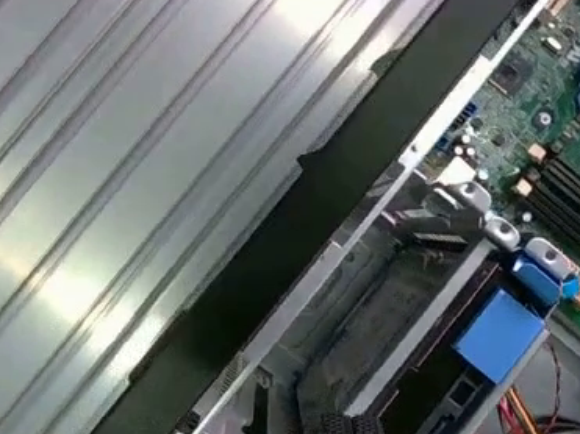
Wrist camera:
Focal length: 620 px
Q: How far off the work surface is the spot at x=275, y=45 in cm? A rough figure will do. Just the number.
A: 0
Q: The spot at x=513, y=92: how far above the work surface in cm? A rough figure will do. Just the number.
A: 2
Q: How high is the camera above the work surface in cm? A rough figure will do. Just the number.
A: 36
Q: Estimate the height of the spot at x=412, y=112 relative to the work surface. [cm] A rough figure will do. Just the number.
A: 18
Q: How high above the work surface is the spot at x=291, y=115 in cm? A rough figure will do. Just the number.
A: 0
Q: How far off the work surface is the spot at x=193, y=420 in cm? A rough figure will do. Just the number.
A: 17
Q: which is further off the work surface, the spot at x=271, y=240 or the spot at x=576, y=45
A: spot at x=271, y=240
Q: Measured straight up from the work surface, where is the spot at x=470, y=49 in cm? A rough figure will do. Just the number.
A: 18
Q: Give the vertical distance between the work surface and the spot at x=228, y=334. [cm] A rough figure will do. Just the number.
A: 18
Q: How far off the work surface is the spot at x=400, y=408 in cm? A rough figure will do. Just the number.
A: 16
